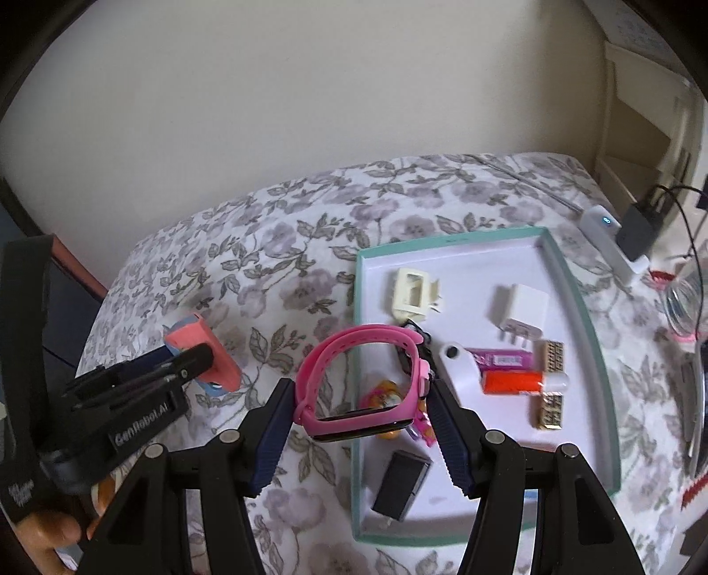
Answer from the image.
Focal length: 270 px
> Could you estimate how far the spot at pixel x=192, y=401 is from the camera, in cm?
The camera sees the spot at pixel x=192, y=401 at a depth of 30.1 centimetres.
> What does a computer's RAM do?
It temporarily holds the data and programs the computer is currently using.
> Is it the spot at pixel x=192, y=147 or the pink watch @ x=363, y=382 that's closer to the camera?
Comparing how far the spot at pixel x=192, y=147 and the pink watch @ x=363, y=382 are from the camera, the nearer is the pink watch @ x=363, y=382.
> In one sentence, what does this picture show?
A black robotic gripper holds a pink wristband over a table with a floral cloth, where a tray holds an assortment of small objects.
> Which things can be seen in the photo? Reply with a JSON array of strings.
["black gripper", "pink wristband", "floral cloth", "white tray with green rim", "white plug adapter", "orange tube with clear end", "purple wrapped item", "small black box", "cream plastic piece", "power strip", "black cable", "fingers"]
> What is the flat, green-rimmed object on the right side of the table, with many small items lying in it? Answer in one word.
Tray
